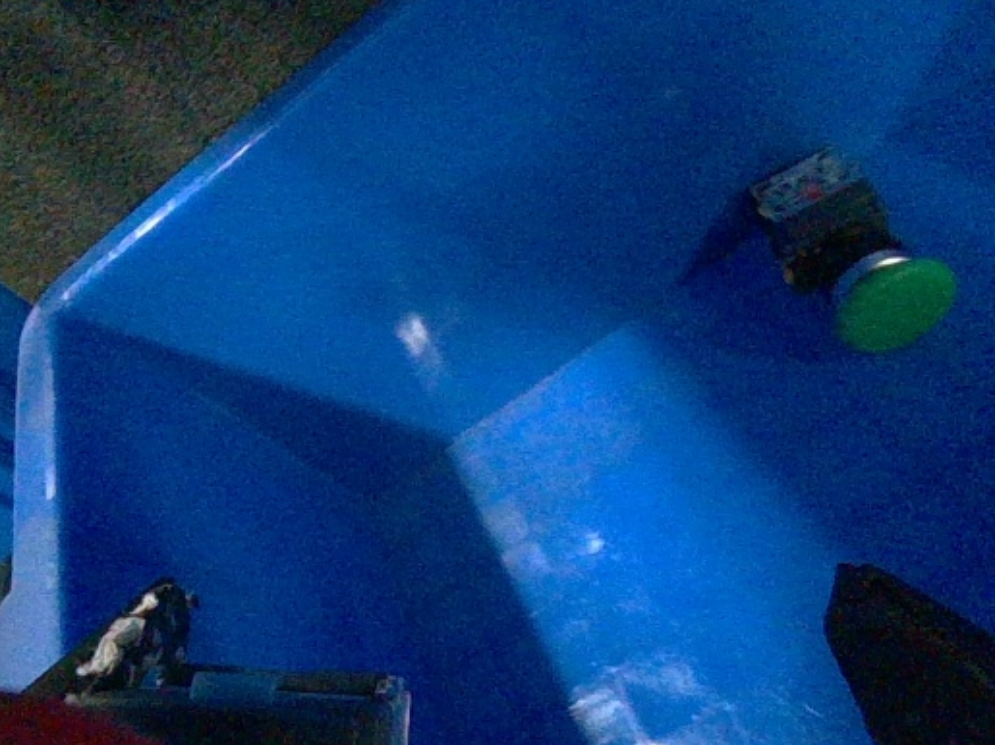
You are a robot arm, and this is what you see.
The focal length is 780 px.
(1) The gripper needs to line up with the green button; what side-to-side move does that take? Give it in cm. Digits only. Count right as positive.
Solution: +13.7
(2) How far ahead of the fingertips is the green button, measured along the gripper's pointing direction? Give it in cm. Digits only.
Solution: 15.7
